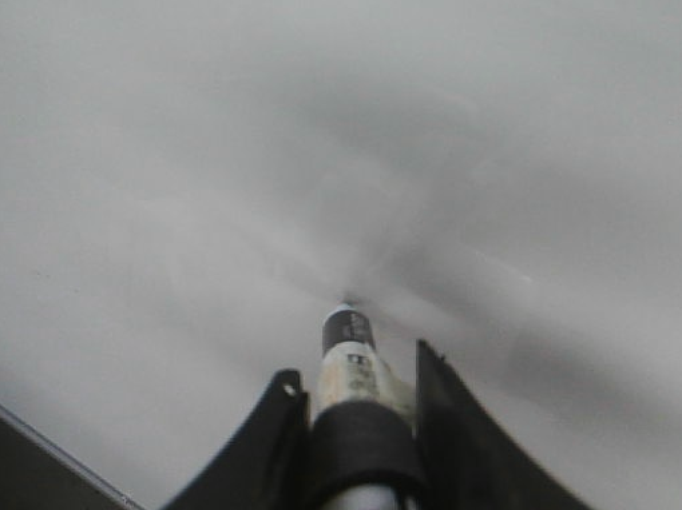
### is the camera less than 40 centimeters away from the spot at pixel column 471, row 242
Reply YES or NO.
YES

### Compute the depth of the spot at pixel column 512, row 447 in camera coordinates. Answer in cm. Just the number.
8.3

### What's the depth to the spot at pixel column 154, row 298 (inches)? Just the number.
11.4

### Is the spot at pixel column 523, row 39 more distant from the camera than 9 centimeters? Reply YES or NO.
YES

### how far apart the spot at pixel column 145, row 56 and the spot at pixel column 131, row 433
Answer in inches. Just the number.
9.1

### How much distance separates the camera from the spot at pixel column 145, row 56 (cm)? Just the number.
21.8

